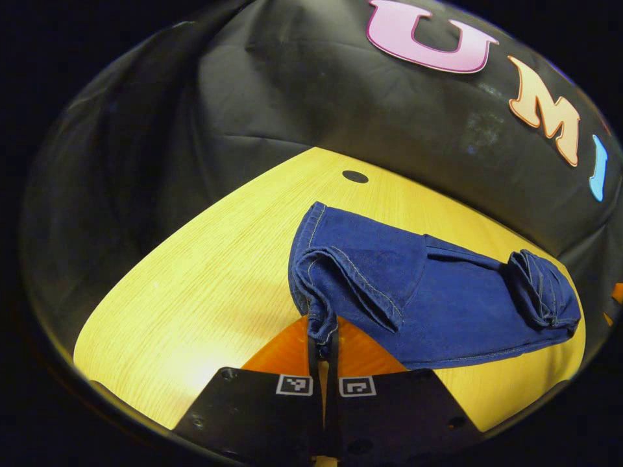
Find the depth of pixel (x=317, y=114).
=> Approximately 431 mm.
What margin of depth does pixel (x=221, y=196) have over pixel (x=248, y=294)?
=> Approximately 472 mm.
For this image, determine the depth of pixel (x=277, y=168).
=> Approximately 364 mm.
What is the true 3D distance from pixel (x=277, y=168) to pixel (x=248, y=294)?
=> Approximately 281 mm.
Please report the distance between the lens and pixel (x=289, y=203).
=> Approximately 275 mm.
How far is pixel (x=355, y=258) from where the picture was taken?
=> Approximately 204 mm.
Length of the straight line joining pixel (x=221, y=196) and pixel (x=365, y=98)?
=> Approximately 532 mm.
